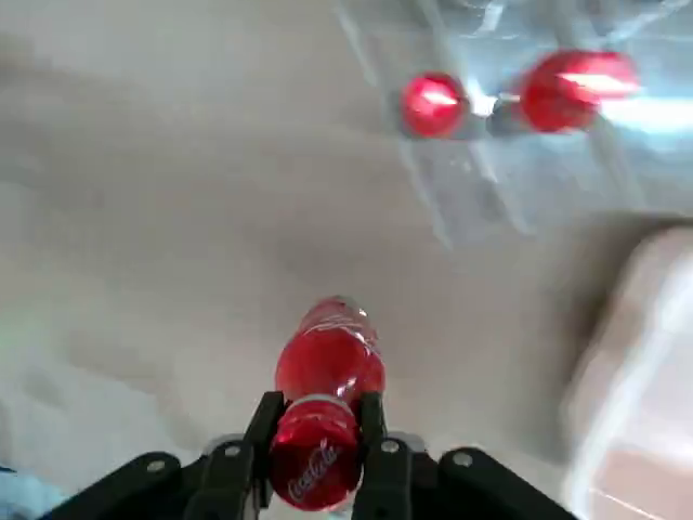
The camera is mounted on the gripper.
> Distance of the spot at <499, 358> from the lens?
54.0 cm
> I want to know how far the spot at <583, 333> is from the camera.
50.3 cm
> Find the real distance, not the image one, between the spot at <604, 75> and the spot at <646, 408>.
47.9 cm
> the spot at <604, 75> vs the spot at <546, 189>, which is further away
the spot at <546, 189>
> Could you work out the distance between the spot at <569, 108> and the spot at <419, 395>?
46.0 cm
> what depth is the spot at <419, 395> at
58.8 cm
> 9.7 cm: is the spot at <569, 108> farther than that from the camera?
yes
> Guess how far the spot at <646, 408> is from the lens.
50.7 cm
